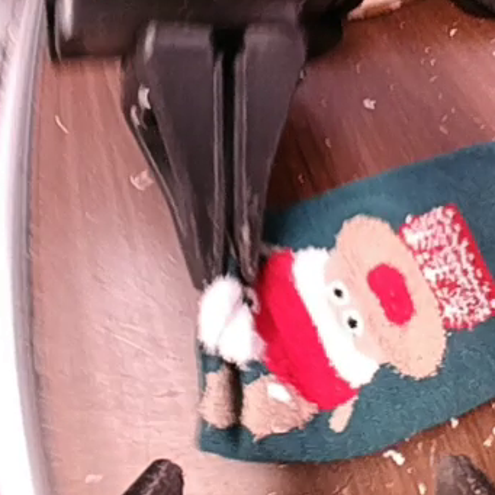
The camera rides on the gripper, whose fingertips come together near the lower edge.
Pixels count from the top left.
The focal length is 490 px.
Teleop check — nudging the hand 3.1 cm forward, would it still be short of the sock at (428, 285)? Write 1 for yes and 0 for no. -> 1
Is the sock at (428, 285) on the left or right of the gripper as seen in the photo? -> right
